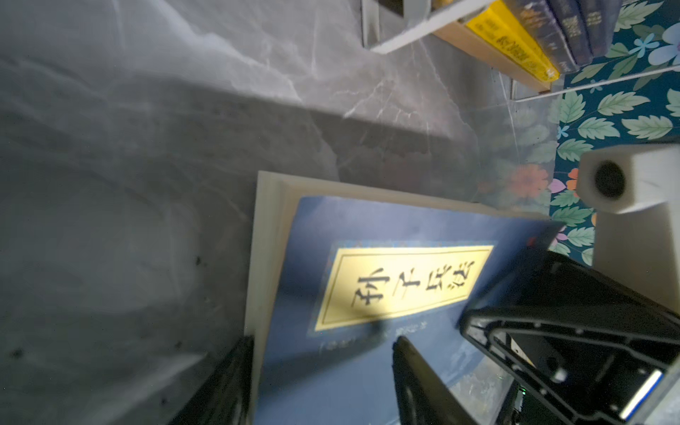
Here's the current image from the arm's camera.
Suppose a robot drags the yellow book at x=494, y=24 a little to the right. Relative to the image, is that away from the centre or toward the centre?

away from the centre

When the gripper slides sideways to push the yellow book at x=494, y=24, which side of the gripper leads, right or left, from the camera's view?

right

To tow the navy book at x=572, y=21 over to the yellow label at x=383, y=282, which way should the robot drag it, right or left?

left

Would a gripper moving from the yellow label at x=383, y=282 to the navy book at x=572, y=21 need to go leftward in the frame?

no

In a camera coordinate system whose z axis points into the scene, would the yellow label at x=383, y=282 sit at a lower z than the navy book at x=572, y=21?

yes

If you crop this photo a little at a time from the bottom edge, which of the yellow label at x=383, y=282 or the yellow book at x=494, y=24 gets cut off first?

the yellow label

